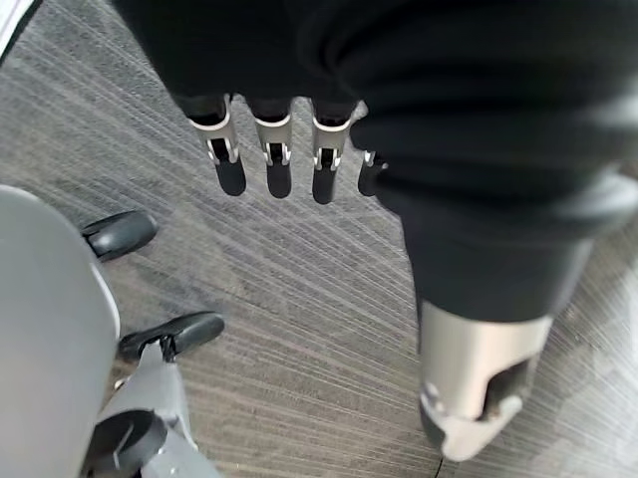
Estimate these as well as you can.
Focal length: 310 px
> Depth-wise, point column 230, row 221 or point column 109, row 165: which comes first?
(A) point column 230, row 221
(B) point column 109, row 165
(B) point column 109, row 165
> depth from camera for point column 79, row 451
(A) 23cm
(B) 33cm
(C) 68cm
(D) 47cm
(A) 23cm
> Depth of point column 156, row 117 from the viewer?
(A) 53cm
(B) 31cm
(A) 53cm
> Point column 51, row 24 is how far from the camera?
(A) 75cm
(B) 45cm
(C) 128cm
(B) 45cm
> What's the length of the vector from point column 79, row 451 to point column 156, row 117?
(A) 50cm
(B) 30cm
(A) 50cm
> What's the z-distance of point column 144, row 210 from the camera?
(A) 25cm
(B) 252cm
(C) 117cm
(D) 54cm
(D) 54cm
